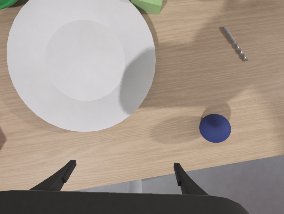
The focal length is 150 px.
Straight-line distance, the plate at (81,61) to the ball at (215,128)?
7.9 in
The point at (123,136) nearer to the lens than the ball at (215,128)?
No
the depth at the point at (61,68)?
8.3 in
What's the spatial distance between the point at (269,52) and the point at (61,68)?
11.9 in
